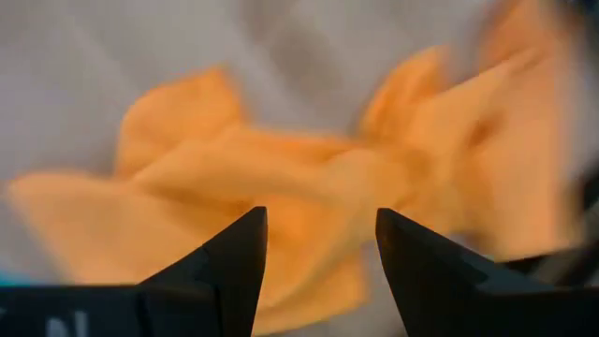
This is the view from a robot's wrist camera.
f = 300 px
Tell me the sideways distance I'd have to cover to line up with the towel seen at 450,159. Give it in cm. No need to be exact.

Right by 11 cm

How far does the hand have to reach forward to get level with the towel seen at 450,159? Give it in cm. No need to be exact.

About 13 cm

